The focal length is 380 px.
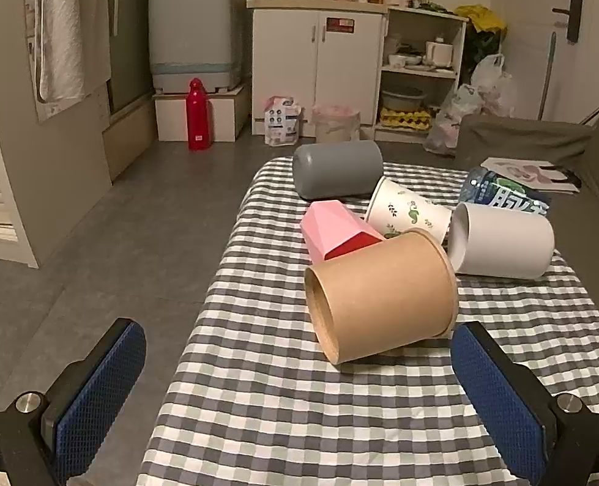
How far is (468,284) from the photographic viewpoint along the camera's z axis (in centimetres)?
34.2

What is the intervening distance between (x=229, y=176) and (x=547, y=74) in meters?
1.472

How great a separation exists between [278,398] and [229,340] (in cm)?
6.5

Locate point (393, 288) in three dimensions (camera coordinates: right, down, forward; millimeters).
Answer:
(60, 29, 234)

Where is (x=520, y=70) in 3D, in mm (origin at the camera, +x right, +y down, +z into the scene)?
(1249, -944, 1685)

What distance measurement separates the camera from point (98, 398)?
0.252ft

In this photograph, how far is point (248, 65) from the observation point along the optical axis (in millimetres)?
1982

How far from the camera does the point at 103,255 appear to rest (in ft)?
3.771

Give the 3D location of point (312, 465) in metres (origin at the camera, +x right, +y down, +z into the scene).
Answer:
(0.008, 0.135, 0.199)

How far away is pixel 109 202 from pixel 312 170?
1300mm

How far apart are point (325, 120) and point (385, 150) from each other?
0.418m

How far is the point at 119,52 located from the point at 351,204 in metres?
1.622

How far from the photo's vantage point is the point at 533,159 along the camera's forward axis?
1.140m

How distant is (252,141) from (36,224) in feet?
4.234

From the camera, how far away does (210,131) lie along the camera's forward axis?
1.969m

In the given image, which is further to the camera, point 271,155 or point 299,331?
point 271,155

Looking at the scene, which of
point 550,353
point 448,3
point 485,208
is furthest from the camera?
point 448,3

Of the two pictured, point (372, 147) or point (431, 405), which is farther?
point (372, 147)

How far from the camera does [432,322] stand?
0.242 meters

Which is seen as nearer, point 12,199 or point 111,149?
point 12,199

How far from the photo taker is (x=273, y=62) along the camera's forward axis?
1.871m

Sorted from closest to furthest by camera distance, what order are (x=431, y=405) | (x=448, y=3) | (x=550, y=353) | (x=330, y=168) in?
(x=431, y=405), (x=550, y=353), (x=330, y=168), (x=448, y=3)

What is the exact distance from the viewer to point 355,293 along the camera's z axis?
232 millimetres
